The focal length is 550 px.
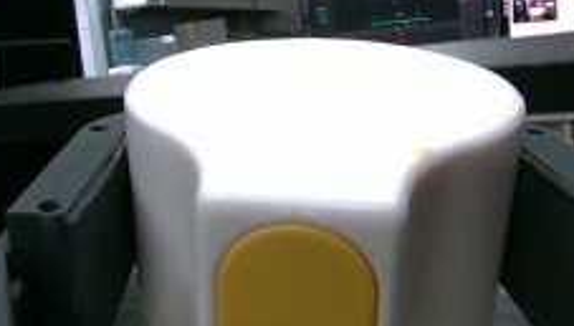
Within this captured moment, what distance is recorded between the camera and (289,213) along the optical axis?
6.2cm

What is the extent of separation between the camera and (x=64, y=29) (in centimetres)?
125.0

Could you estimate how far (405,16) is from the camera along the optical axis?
1752mm

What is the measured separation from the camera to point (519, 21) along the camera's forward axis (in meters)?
1.605

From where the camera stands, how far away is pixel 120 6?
472.9cm

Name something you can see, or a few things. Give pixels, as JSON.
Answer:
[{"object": "white cap", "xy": [324, 188]}]

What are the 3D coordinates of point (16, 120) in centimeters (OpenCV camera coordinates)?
(-10.0, -1.6, 19.8)

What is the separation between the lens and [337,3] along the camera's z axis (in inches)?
70.27

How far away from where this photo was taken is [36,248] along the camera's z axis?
7.0 cm

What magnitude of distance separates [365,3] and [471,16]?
332 millimetres

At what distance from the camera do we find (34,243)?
0.229 feet

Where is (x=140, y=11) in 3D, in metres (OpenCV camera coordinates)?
(-1.346, -1.391, 4.882)
